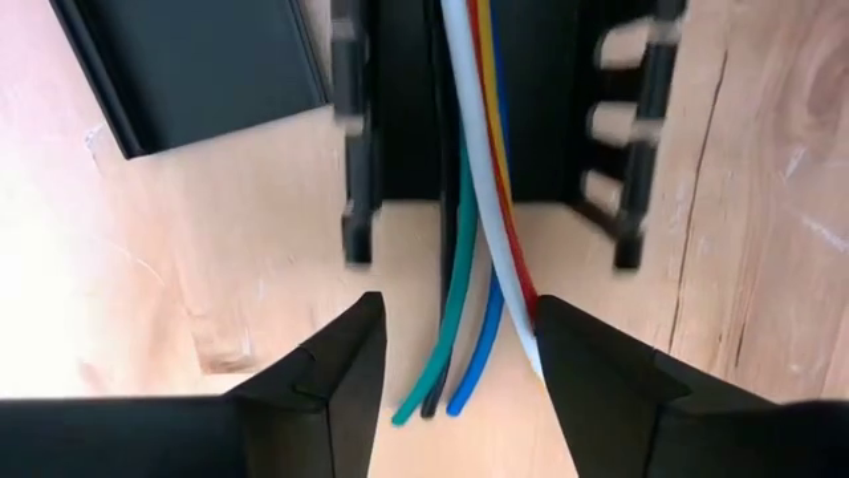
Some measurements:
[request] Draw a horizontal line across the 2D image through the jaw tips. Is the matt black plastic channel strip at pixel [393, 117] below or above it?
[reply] Above.
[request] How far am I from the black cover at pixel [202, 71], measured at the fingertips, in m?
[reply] 0.091 m.
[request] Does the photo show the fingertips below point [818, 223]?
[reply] Yes.
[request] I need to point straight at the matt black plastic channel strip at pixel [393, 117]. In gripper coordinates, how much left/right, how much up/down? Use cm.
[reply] 1.8 cm to the left / 4.9 cm up.
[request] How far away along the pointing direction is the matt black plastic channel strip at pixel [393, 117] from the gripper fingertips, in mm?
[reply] 10 mm.
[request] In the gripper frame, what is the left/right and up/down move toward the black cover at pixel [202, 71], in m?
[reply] 0.066 m to the left / 0.060 m up.
